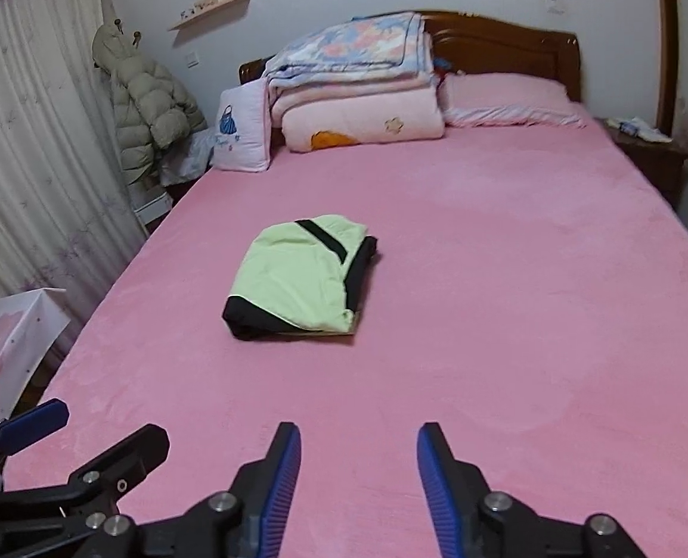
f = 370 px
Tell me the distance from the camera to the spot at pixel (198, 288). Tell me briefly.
I'd estimate 88.4 cm.
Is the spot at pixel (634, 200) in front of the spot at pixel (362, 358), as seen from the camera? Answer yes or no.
No.
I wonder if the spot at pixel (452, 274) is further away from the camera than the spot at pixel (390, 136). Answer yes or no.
No.
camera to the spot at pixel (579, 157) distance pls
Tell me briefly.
About 103.0 cm.
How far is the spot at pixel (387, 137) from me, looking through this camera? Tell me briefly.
Approximately 129.7 cm.
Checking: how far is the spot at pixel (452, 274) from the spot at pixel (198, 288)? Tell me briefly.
61.7 cm or so.
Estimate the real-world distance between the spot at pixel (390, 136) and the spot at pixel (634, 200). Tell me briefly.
Best guess: 87.4 cm.
